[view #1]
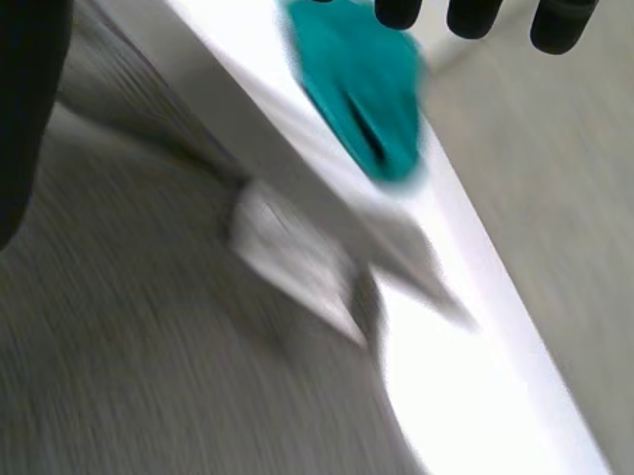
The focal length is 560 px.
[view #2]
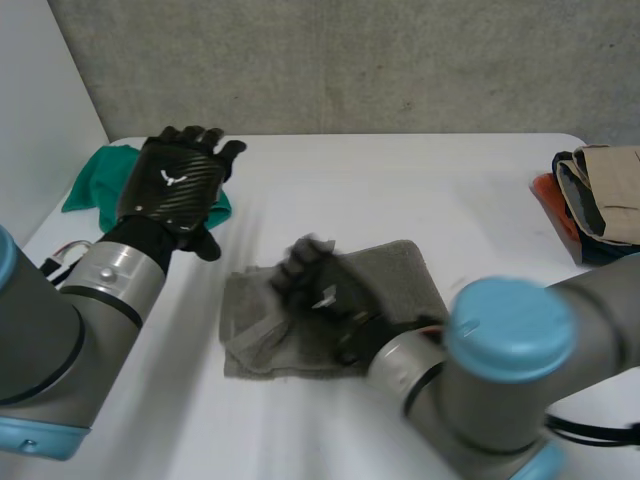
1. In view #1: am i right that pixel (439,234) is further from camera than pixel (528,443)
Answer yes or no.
Yes
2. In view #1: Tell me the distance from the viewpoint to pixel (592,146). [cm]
72.8
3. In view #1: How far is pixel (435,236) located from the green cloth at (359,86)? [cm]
16.4
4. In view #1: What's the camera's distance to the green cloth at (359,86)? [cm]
53.7
